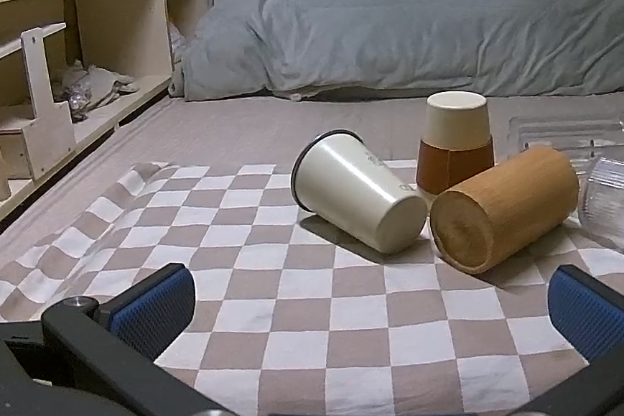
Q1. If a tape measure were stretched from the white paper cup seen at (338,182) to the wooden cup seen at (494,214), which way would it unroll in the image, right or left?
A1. right

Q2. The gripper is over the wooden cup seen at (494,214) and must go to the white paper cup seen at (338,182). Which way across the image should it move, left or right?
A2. left

